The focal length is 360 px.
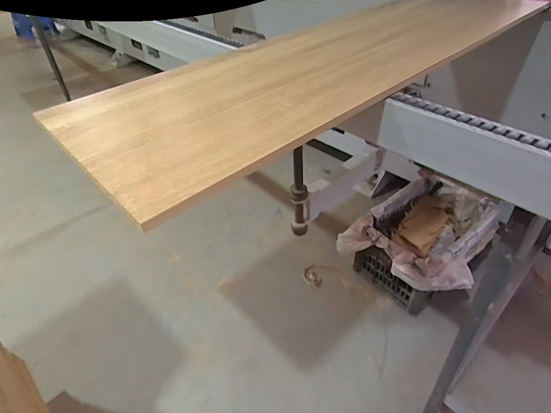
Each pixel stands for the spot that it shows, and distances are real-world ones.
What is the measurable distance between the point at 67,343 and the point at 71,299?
147 millimetres

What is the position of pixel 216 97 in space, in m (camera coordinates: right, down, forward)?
(-0.094, -0.176, 0.579)

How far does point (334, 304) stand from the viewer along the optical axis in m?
1.34

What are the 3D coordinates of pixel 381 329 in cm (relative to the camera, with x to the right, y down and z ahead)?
(35.4, 41.2, 123.3)

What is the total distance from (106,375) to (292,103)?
1050 millimetres

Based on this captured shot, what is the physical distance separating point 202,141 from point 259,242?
1.07 metres

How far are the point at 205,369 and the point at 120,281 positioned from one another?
48.5cm

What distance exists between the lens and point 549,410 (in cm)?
102.9

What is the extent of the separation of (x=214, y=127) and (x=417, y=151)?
1.095 feet

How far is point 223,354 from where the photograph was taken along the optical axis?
1195 millimetres

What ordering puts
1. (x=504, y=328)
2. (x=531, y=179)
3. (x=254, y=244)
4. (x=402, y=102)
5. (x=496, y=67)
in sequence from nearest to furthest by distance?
(x=531, y=179), (x=402, y=102), (x=496, y=67), (x=504, y=328), (x=254, y=244)

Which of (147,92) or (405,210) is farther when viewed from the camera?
(405,210)

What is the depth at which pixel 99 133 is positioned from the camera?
51.1cm

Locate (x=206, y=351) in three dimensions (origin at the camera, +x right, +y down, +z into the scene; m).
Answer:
(-0.222, 0.466, 1.198)

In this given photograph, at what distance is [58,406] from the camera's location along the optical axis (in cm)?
107.0

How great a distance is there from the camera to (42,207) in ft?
5.68

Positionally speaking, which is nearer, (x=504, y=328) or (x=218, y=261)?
(x=504, y=328)

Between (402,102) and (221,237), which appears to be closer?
(402,102)

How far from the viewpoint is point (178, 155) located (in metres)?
0.46

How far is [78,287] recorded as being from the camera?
134.1cm

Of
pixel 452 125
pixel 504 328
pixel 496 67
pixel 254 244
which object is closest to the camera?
pixel 452 125

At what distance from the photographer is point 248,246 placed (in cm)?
151.1

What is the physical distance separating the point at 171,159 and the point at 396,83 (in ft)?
1.22
